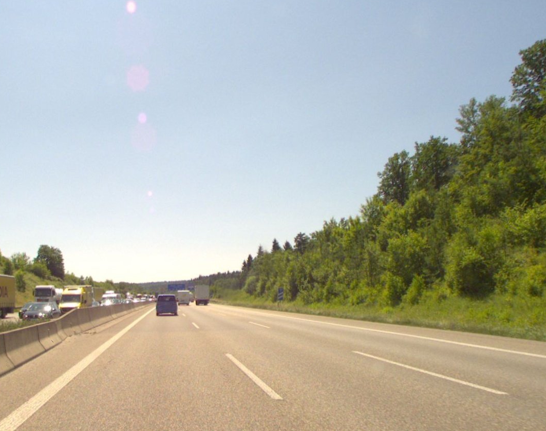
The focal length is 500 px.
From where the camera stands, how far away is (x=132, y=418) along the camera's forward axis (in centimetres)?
570

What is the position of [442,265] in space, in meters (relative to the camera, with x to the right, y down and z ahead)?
(11.21, 3.74, 38.23)

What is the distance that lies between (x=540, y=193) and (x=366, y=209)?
943 inches

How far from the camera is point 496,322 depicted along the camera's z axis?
72.6 feet

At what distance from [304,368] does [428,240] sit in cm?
3122

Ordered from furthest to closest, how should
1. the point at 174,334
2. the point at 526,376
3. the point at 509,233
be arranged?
the point at 509,233 → the point at 174,334 → the point at 526,376

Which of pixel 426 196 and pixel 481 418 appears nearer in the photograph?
pixel 481 418

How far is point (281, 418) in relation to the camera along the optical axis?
19.6ft

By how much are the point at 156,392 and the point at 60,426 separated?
2.29 m

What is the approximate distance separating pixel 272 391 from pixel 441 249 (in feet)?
111

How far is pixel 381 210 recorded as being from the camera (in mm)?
61949

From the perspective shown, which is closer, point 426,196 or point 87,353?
point 87,353

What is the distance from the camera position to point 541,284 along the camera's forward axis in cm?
2654

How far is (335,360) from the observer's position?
462 inches

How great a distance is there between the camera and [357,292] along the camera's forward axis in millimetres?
44591

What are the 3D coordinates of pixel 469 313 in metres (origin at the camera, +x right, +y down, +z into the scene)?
(9.52, 5.11, 27.80)

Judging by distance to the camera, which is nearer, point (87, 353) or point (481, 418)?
point (481, 418)

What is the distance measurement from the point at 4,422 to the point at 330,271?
4905 centimetres

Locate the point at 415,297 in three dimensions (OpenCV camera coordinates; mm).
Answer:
(9010, 5613, 35867)

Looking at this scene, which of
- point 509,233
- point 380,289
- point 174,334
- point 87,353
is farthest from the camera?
point 380,289

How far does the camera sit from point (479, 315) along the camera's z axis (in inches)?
1052

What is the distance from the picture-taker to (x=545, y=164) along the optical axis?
38663mm

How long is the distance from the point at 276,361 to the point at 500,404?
5.11m
